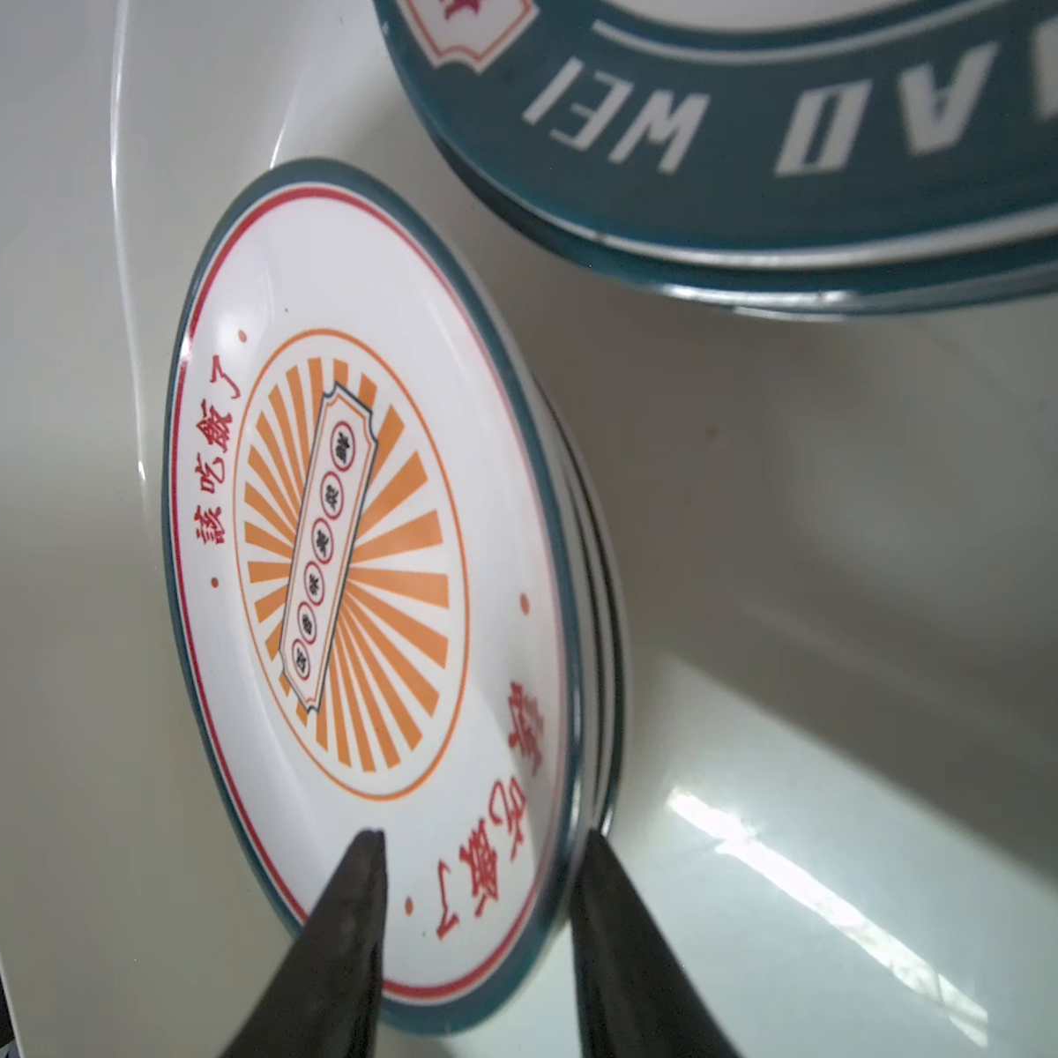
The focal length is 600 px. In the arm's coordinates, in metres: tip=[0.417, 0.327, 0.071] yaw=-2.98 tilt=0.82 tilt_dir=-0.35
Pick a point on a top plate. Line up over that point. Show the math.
Top plate: at (853, 134)
Going straight down, the gripper lands at: (530, 815)
Error right in the picture ≈ 0.044 m
Error up in the picture ≈ 0.092 m
Picture right, in the arm's axes = (cos(yaw), sin(yaw)) = (cos(-2.98), sin(-2.98)) = (-0.987, -0.161)
Picture up, in the arm's axes = (-sin(yaw), cos(yaw)) = (0.161, -0.987)
Move = error right · picture right + error up · picture up = 0.044 · (-0.987, -0.161) + 0.092 · (0.161, -0.987) = (-0.029, -0.098) m
Target = tip + move = (0.417, 0.327) + (-0.029, -0.098) = (0.388, 0.229) m
Distance to move = √((-0.029)² + (-0.098)²) = 0.102 m
Lined up before the move (within 0.02 m)? 0.102 ≥ 0.02, so no
